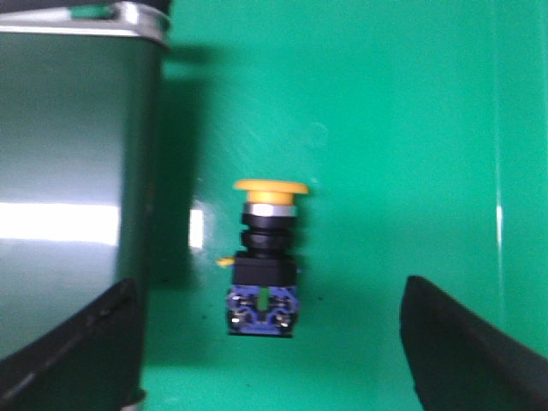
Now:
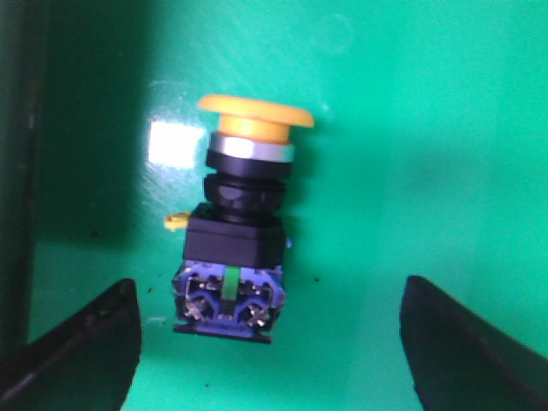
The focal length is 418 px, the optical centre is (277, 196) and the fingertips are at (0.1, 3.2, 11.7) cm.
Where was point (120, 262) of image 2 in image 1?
[183, 298]
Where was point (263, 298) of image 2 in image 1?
[285, 307]
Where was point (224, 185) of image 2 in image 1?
[255, 234]
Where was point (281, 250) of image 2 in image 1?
[294, 274]
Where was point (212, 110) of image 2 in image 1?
[244, 189]
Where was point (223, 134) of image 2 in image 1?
[252, 203]
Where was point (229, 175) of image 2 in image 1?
[258, 228]
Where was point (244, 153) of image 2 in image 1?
[266, 213]
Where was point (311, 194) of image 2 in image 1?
[310, 239]
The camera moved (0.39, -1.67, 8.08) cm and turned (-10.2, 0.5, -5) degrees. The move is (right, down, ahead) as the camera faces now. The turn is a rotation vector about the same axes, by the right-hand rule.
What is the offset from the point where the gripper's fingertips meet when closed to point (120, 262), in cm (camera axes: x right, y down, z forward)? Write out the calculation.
Same point in image 1: (183, 298)
Lens distortion: small
With the camera's turn undone = (183, 298) rotated by (10.2, -0.5, 5) degrees = (176, 213)
Disparity in x = 176 - 120 = 56 px
Pixels from centre = 176 - 277 = -101 px
Depth = (focal length × move right - pixels from centre × move ahead) / disparity = (418 × 0.39 - (-101) × 8.08) / 56 = (163.02 - (-816.08)) / 56 = 979.1 / 56 = 17.5 cm
Right of the camera = (x - centre x) × depth / focal length = (120 - 277) × 17.5 / 418 = -6.6 cm
Down from the camera = (y - centre y) × depth / focal length = (262 - 196) × 17.5 / 418 = 2.8 cm
From the fingertips = (right, down, depth) - fingertips = (-6.6, 2.8, 17.5) - (0.1, 3.2, 11.7) = (-6.7, -0.4, 5.8) cm
Would closing now pinch that exact spot? no
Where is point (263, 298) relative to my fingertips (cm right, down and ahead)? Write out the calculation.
Same point in image 1: (285, 307)
Lens distortion: small
With the camera's turn undone = (285, 307) rotated by (10.2, -0.5, 5) degrees = (275, 230)
Disparity in y = 230 - 298 = -68 px
Pixels from centre = 230 - 196 = 34 px
Depth = (focal length × move down - pixels from centre × move ahead) / disparity = (418 × (-1.67) - 34 × 8.08) / (-68) = (-698.06 - 274.72) / (-68) = -972.78 / (-68) = 14.3 cm
Right of the camera = (x - centre x) × depth / focal length = (263 - 277) × 14.3 / 418 = -0.5 cm
Down from the camera = (y - centre y) × depth / focal length = (298 - 196) × 14.3 / 418 = 3.5 cm
From the fingertips = (right, down, depth) - fingertips = (-0.5, 3.5, 14.3) - (0.1, 3.2, 11.7) = (-0.6, 0.3, 2.6) cm
Would closing now pinch that exact spot? no
